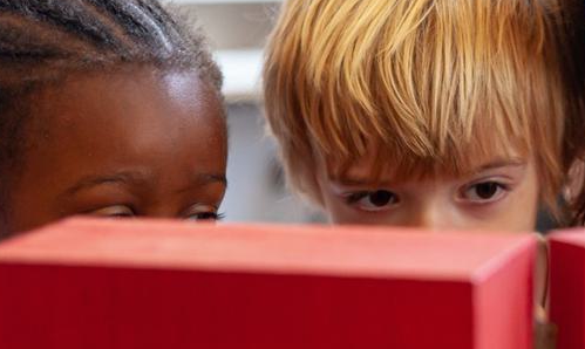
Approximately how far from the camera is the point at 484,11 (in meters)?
1.21

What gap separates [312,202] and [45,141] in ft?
1.27

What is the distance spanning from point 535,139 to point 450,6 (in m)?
0.14

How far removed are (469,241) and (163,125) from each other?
0.47 m

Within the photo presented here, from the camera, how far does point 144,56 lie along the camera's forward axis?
3.54 ft

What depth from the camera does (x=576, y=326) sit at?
0.62 metres

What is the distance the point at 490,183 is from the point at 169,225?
61 cm

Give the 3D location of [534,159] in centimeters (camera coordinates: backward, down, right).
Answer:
(-122, -1, 22)

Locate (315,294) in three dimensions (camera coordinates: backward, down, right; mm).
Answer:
(-570, 51, 10)

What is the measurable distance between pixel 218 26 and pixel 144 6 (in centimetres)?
246

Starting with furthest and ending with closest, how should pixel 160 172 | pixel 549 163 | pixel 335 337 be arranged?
pixel 549 163 > pixel 160 172 > pixel 335 337

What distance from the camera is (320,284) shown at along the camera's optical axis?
57 centimetres

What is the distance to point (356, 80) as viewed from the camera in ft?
3.85

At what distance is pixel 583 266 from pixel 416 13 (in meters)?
0.62

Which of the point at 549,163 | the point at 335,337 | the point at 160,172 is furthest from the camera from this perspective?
the point at 549,163

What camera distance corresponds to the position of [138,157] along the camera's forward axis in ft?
3.35

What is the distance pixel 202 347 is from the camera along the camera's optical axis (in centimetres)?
59

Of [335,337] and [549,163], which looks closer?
[335,337]

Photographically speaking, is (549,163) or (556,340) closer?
(556,340)

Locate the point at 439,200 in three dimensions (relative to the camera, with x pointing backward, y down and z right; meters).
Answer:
(-1.18, 0.02, 0.13)

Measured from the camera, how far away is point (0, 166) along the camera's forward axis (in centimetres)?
105

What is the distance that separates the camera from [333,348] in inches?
22.6

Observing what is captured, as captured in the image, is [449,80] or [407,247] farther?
[449,80]
